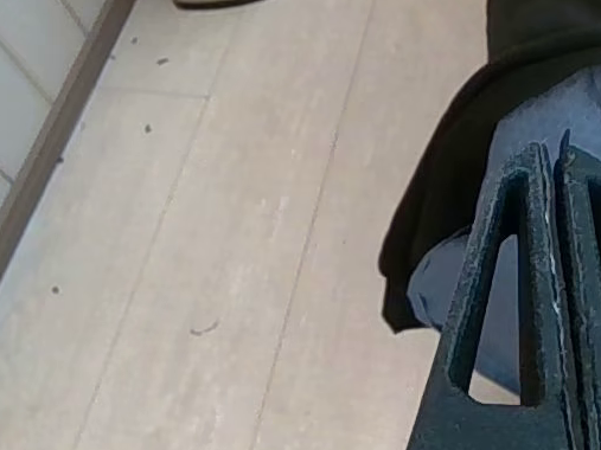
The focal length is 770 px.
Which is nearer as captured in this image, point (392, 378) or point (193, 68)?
point (392, 378)

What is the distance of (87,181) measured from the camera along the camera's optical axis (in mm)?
1160

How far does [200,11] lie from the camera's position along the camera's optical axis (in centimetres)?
129.2

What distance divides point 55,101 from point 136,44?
16.8cm

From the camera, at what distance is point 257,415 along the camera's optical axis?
0.915 meters

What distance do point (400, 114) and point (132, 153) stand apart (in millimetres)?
385

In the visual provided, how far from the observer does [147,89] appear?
122.7cm

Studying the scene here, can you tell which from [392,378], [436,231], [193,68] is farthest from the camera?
[193,68]

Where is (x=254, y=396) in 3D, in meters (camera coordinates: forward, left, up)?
(0.928, 0.047, -0.197)

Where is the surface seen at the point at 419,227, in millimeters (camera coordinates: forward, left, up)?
(499, -79, -2)

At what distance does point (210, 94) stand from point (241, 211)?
0.730ft

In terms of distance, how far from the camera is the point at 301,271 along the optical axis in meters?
0.994

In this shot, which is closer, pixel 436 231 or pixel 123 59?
pixel 436 231

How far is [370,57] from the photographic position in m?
1.154

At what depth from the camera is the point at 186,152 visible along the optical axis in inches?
45.06

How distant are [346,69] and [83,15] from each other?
39.7 centimetres

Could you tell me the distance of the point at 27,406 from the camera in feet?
3.310

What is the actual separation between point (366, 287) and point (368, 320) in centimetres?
4.5

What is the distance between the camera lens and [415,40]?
3.770ft

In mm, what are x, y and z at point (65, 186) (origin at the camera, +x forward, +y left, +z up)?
(1165, 314, 56)

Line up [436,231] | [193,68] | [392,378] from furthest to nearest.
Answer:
[193,68], [392,378], [436,231]

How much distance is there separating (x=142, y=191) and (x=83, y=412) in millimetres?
305

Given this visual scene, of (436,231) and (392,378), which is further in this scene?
(392,378)
